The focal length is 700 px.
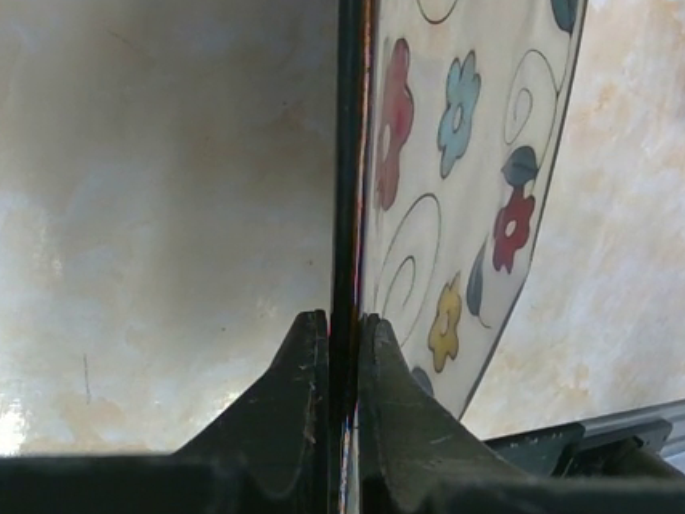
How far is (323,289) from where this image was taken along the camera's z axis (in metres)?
0.270

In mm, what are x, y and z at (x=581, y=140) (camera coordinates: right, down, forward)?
(117, -57, 337)

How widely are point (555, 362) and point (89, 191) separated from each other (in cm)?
33.3

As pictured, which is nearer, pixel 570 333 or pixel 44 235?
pixel 44 235

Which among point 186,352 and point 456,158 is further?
point 186,352

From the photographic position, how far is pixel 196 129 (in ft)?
0.666

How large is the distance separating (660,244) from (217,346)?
0.333 m

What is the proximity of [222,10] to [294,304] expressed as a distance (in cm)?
11.4

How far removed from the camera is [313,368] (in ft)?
0.357

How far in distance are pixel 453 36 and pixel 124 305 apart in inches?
5.01

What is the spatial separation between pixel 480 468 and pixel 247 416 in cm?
3.1

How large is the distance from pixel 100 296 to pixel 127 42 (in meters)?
0.076

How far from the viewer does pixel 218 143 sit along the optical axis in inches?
8.27

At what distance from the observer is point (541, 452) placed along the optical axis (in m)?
0.487

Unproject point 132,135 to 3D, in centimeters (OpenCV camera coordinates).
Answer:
(-5.8, -3.4, 19.1)

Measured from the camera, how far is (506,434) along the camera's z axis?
44.3 cm

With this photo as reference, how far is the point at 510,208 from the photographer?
0.957 ft

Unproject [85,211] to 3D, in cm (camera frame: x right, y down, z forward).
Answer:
(-7.2, -1.3, 19.3)

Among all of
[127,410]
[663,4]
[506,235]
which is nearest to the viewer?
[127,410]

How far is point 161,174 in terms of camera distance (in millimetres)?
202

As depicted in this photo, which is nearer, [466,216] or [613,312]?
[466,216]

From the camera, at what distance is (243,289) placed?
24.3 cm

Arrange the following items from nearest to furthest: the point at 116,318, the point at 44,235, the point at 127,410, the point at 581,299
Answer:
the point at 44,235, the point at 116,318, the point at 127,410, the point at 581,299
